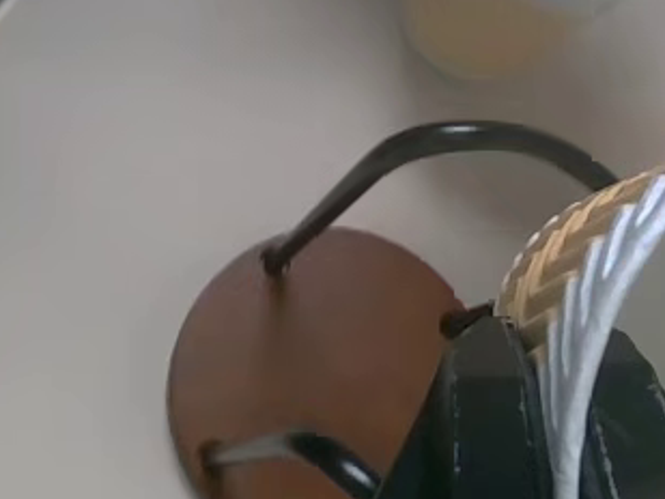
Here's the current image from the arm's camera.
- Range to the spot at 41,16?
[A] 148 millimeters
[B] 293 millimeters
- B
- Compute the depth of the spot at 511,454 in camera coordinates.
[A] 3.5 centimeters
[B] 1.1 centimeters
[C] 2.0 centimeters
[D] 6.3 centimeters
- D
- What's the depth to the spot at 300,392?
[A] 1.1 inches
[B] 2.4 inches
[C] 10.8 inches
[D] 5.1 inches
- C
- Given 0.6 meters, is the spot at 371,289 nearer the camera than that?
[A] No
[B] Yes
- B
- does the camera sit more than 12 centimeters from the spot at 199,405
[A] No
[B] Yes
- B
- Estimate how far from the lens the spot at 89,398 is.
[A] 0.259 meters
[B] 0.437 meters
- A
